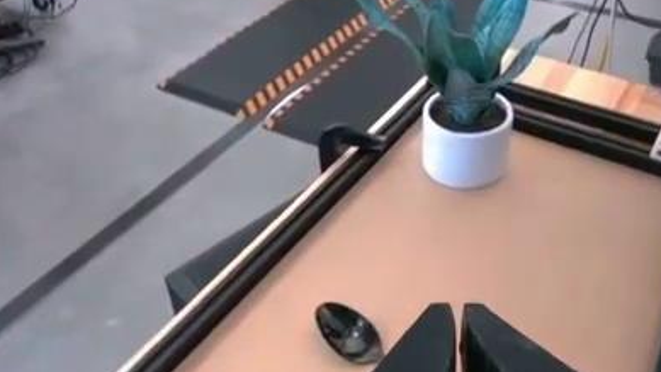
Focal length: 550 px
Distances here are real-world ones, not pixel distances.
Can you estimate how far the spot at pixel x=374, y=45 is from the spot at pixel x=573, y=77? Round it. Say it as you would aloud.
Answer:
Seventy-nine inches
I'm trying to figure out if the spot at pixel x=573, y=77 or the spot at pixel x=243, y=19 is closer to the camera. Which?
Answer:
The spot at pixel x=573, y=77
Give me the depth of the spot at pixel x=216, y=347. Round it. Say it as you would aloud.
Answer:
Twenty inches
